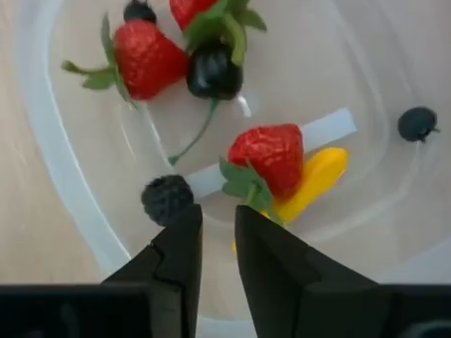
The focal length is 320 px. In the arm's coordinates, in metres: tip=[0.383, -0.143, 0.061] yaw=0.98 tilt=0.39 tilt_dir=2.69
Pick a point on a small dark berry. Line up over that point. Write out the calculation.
Small dark berry: pixel (415, 124)
Where the gripper would land: (216, 203)
Gap right in the image ≈ 0.088 m
Gap up in the image ≈ 0.036 m
Image right, in the arm's axes = (cos(yaw), sin(yaw)) = (cos(0.98), sin(0.98)) = (0.557, 0.830)
Image up, in the arm's axes = (-sin(yaw), cos(yaw)) = (-0.830, 0.557)
Move = gap right × image right + gap up × image up = 0.088 × (0.557, 0.830) + 0.036 × (-0.830, 0.557) = (0.019, 0.093) m
Goal = tip + move = (0.383, -0.143) + (0.019, 0.093) = (0.402, -0.050) m
Distance to move = √(0.019² + 0.093²) = 0.095 m
Lined up already (within 0.02 m)? 0.095 ≥ 0.02, so no
